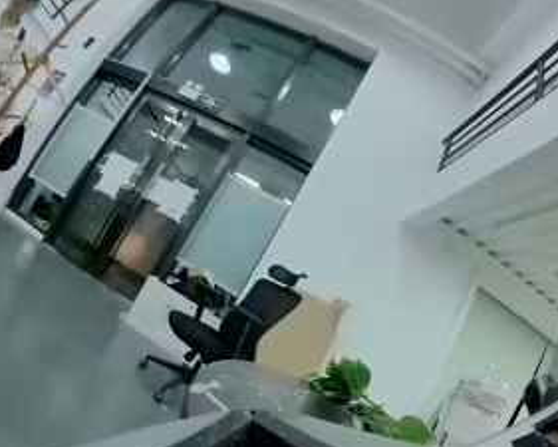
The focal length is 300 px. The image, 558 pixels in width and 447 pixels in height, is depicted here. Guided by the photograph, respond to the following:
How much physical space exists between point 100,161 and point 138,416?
3356 mm

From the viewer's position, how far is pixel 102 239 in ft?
10.928

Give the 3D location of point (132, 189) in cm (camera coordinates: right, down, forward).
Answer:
(-181.5, -45.7, 349.0)

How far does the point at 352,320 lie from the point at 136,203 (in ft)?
9.444

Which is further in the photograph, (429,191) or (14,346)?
(429,191)

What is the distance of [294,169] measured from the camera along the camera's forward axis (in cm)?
370.4

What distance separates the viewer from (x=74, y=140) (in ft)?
11.818

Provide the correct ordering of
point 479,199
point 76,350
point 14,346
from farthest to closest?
point 479,199, point 76,350, point 14,346

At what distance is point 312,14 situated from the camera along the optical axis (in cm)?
388.7

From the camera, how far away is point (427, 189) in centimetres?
307.8

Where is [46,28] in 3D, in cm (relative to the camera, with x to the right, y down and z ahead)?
(-318.0, -292.0, 323.9)

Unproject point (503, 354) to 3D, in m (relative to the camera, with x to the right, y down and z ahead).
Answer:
(2.925, 1.574, 3.194)

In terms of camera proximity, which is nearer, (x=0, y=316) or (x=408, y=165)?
(x=0, y=316)

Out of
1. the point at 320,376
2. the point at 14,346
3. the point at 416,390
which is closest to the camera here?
the point at 320,376

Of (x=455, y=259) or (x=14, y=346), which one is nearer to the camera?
(x=14, y=346)

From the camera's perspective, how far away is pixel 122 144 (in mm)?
3621

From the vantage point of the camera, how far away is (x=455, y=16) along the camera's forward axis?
3215mm

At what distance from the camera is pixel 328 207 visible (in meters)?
3.289

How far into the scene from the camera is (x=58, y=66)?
340.4 cm

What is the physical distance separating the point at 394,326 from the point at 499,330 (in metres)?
1.576

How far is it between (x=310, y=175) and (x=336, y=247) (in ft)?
2.747

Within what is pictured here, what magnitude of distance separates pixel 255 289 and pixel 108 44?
13.738 feet

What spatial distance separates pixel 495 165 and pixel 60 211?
180.18 inches
